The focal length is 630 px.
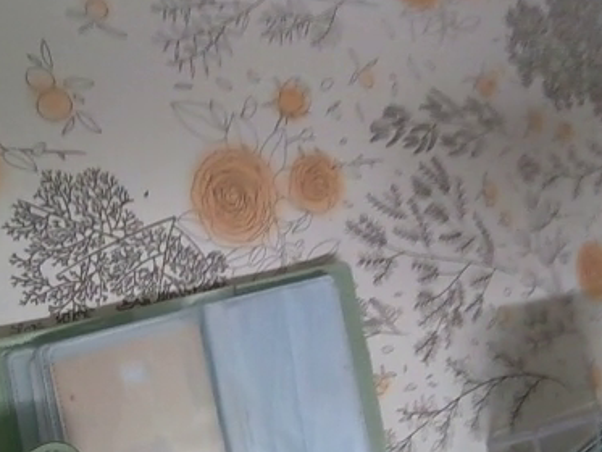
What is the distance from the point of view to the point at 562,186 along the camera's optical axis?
0.40m

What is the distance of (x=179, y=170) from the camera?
24.9 centimetres

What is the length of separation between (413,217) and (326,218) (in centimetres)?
5.5

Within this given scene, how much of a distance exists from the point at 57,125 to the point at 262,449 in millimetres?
144

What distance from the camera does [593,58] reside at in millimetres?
436

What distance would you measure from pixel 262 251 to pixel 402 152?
9.9cm

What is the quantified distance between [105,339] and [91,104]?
0.284 ft

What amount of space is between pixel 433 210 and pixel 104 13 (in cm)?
18.3

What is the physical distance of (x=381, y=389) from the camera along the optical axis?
0.957 feet

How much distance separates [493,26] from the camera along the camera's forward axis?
1.236ft

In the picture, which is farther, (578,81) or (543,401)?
(578,81)

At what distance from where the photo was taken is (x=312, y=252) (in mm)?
280

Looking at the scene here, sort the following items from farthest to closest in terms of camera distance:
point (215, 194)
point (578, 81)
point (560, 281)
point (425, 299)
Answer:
point (578, 81) > point (560, 281) > point (425, 299) > point (215, 194)

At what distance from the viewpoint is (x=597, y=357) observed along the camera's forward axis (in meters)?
0.39

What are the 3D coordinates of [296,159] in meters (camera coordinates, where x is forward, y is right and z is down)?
(0.282, -0.002, -0.030)

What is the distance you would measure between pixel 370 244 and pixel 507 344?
109 mm

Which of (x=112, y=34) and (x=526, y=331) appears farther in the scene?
(x=526, y=331)

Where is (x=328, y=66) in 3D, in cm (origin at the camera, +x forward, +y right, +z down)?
(30.0, 1.3, -7.5)

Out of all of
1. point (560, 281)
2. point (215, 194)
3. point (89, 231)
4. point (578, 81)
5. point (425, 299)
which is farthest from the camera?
point (578, 81)

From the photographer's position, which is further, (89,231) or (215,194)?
(215,194)

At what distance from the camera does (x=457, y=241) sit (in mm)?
334

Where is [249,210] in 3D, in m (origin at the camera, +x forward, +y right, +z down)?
(0.264, -0.022, -0.006)

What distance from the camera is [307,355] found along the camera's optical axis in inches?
10.19
